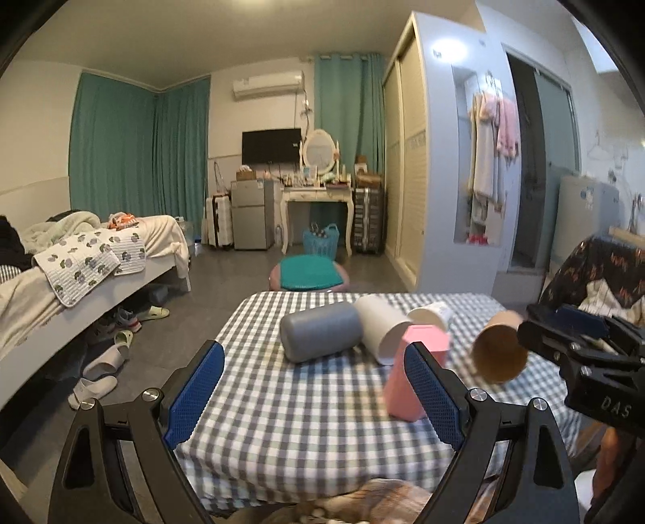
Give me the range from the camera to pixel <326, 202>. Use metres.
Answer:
2.66
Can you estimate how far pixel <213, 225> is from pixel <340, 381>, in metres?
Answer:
2.80
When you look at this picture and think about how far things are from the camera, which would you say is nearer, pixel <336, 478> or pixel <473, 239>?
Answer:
pixel <336, 478>
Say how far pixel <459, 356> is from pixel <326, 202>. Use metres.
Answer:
2.52
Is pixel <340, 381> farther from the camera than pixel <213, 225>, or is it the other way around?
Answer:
pixel <213, 225>
